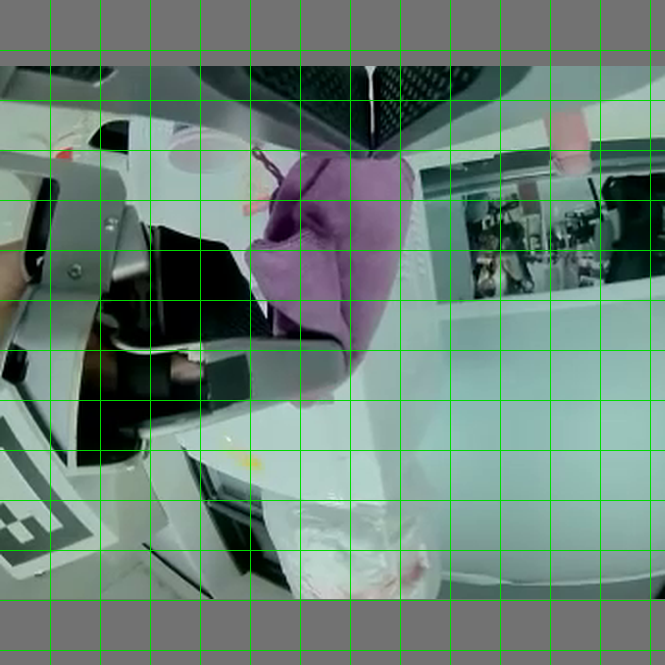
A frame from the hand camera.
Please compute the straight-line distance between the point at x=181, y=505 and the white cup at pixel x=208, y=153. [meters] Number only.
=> 1.90
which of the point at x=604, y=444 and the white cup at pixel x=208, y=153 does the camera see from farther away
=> point at x=604, y=444
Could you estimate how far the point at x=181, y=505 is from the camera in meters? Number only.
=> 1.51
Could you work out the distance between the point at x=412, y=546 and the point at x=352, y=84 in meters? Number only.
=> 0.46
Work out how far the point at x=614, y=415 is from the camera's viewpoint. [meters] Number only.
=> 0.60
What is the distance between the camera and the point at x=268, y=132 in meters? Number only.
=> 0.08
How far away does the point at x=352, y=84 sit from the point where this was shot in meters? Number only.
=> 0.08
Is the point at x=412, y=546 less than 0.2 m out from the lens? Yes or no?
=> No.
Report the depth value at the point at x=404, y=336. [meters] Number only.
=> 0.27
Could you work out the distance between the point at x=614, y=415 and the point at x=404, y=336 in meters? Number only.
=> 0.84
